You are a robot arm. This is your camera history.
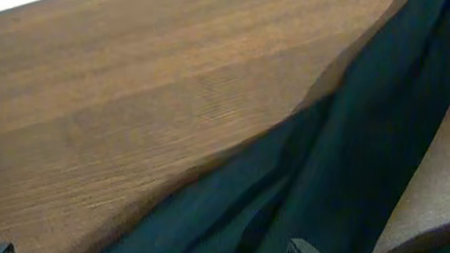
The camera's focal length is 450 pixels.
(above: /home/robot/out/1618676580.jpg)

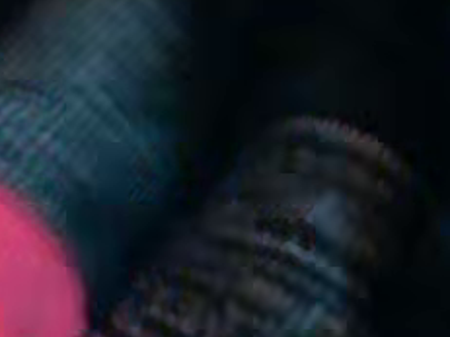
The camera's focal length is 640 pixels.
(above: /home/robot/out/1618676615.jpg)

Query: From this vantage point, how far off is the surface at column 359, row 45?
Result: 137 mm
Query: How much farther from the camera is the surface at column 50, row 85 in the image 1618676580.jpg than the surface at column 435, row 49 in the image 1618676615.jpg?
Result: 346 mm
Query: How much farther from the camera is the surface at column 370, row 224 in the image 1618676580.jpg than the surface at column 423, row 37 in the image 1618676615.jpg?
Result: 328 mm
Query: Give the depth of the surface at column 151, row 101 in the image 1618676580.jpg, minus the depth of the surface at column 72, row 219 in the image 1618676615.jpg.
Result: 379 mm
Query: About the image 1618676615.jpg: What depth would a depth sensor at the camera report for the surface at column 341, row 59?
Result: 135 mm
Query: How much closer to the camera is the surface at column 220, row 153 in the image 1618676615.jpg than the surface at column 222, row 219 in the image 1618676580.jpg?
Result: 331 mm
